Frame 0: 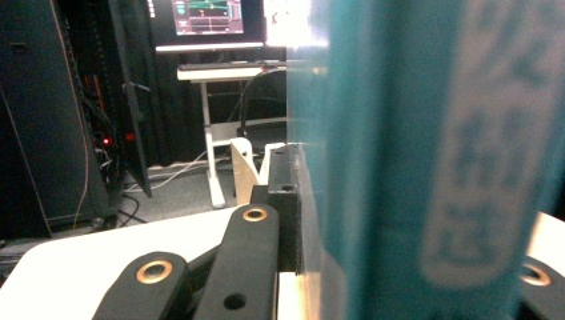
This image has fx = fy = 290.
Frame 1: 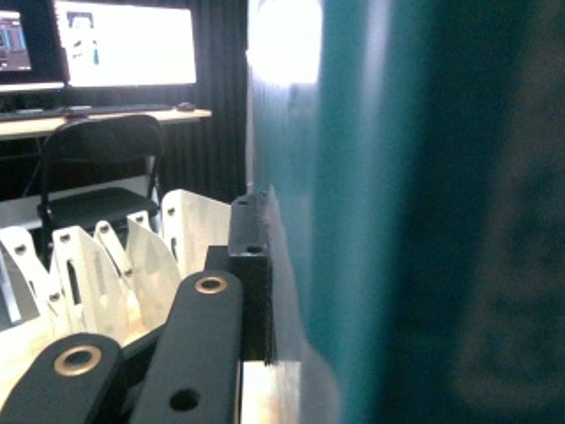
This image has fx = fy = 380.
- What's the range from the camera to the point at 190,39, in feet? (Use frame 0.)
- 5 ft
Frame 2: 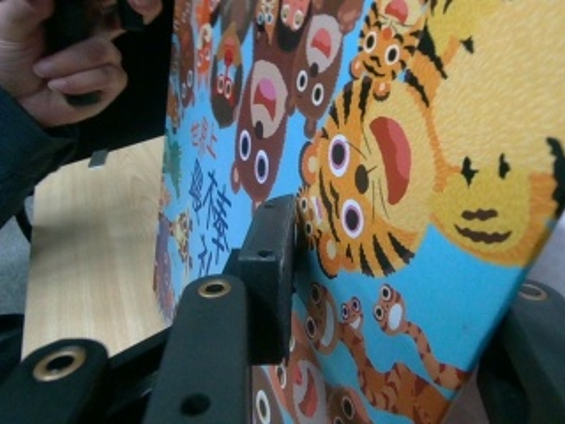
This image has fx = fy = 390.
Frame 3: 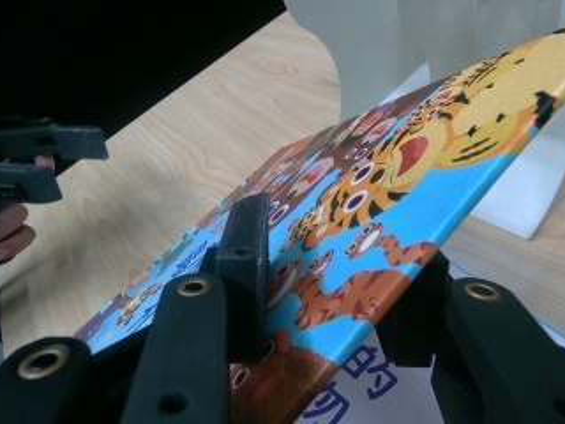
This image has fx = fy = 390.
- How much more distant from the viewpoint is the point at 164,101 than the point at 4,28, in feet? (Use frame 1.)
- 2 ft
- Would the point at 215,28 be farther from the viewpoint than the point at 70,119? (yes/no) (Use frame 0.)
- yes
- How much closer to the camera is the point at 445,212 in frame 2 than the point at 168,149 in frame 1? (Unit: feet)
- 7 ft
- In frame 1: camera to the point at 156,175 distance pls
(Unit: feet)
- 5 ft
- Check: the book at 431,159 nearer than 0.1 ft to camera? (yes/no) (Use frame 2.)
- no
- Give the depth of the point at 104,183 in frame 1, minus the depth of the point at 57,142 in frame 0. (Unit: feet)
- 2 ft
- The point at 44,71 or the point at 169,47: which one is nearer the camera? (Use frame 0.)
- the point at 44,71
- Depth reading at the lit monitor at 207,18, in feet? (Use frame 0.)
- 5 ft
